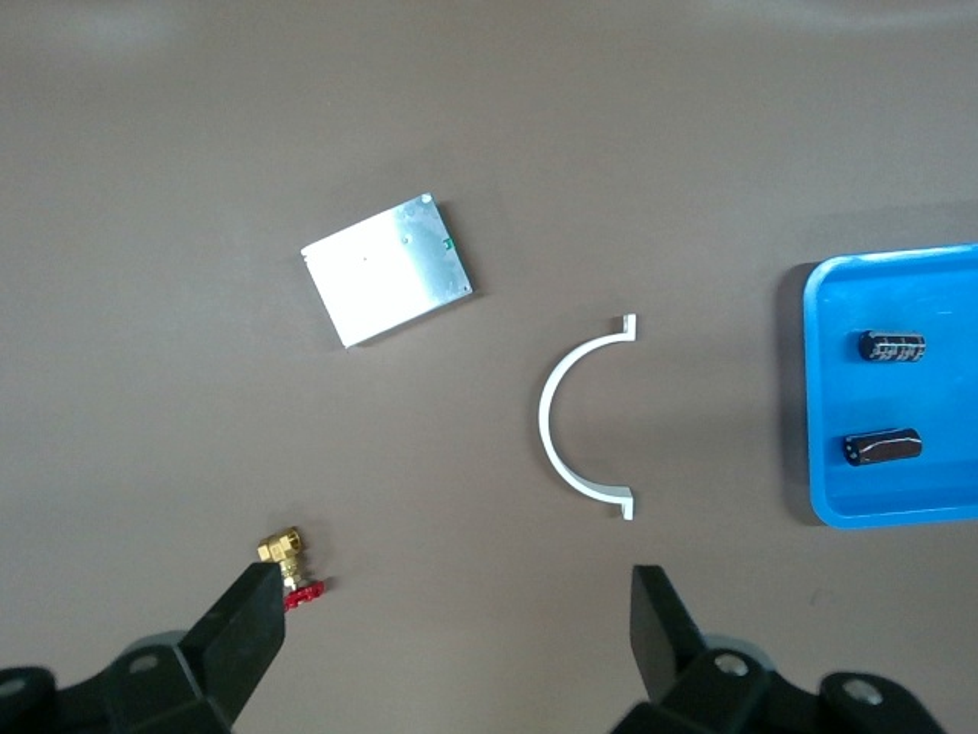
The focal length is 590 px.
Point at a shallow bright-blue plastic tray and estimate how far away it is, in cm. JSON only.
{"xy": [922, 291], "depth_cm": 57.7}
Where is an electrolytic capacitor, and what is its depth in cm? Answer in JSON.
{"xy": [864, 450], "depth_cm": 56.8}
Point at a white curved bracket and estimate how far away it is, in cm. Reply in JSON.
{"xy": [605, 493], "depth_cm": 57.7}
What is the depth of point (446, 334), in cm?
58.5
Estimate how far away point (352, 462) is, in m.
0.598
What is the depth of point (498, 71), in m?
0.561
